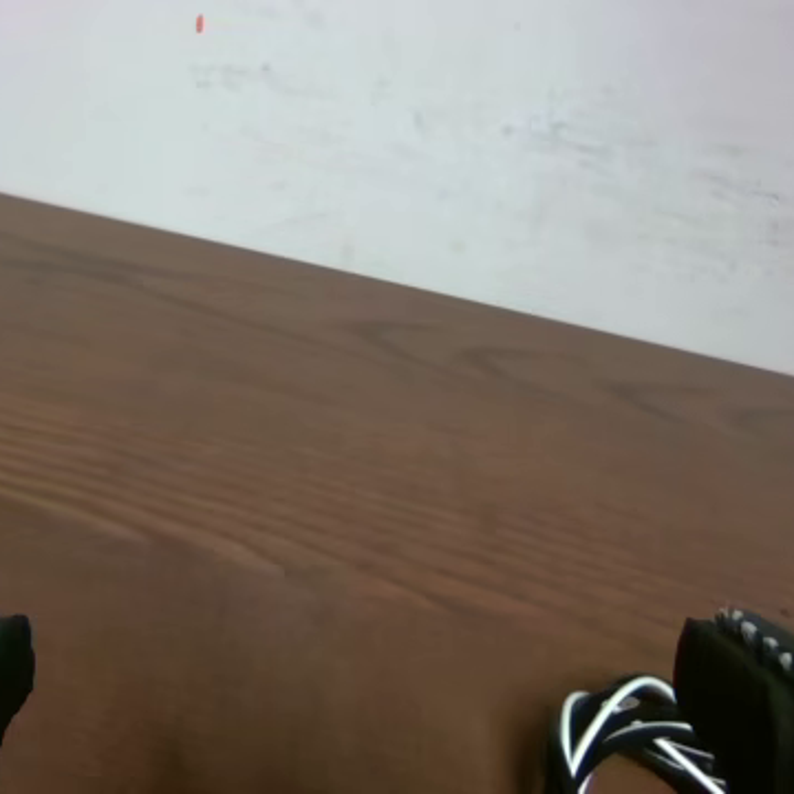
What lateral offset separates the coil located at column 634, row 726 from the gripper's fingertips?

Should be 95 millimetres to the right.

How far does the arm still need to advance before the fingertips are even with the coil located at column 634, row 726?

About 101 millimetres, forward only.

